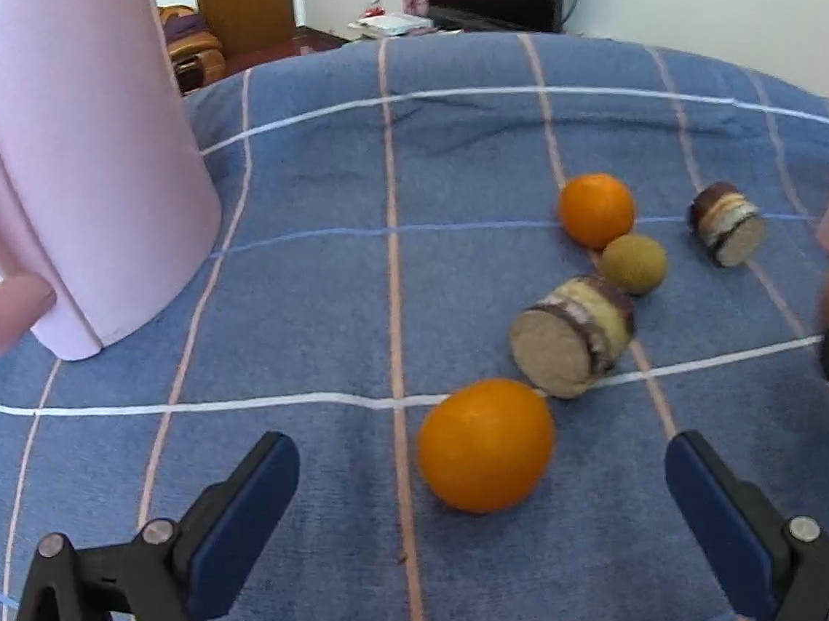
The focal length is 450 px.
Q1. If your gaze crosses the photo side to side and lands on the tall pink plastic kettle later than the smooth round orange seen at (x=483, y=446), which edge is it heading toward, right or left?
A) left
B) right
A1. A) left

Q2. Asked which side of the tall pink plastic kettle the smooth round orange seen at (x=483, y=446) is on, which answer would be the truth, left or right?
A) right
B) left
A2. A) right

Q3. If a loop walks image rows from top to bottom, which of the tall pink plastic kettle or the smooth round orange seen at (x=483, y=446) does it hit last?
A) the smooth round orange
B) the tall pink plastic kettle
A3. A) the smooth round orange

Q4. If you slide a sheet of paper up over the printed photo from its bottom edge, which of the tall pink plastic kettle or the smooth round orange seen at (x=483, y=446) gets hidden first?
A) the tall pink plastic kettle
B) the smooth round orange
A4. B) the smooth round orange

